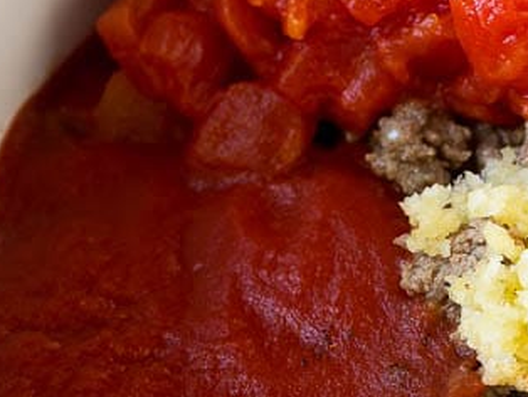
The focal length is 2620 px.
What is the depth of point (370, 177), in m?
0.465
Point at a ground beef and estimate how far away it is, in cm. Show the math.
Location: (419, 147)
Endpoints: (367, 152), (471, 142)
Span in the image = √((471 − 367)² + (152 − 142)²) = 104 px
Actual span ≈ 1.9 cm
Depth = focal length × actual span ÷ span in the image = 2620 × 1.9 ÷ 104 = 47.9 cm
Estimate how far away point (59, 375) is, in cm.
43.5
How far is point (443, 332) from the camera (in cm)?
44.2
